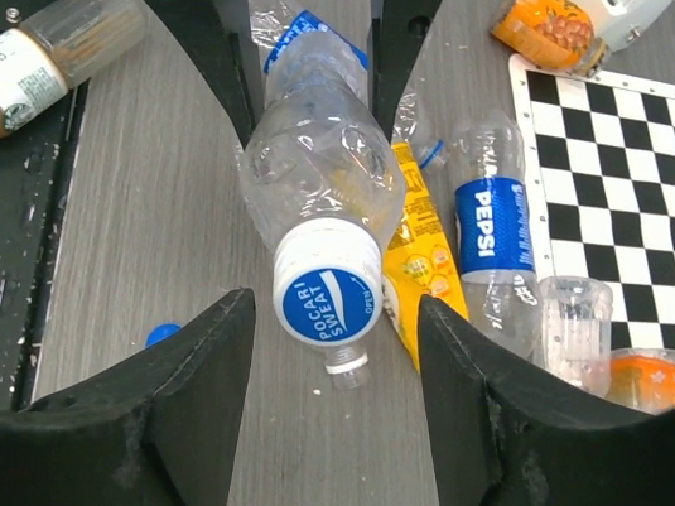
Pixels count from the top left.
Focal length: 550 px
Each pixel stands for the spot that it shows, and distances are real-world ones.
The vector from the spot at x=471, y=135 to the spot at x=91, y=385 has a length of 0.415 m.
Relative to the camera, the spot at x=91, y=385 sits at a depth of 0.085 m.
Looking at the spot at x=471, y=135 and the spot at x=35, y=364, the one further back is the spot at x=471, y=135.
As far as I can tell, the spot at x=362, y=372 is 0.396 m from the camera.
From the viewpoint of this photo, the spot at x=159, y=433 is 0.075 m away.
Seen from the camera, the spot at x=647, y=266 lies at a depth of 0.526 m.
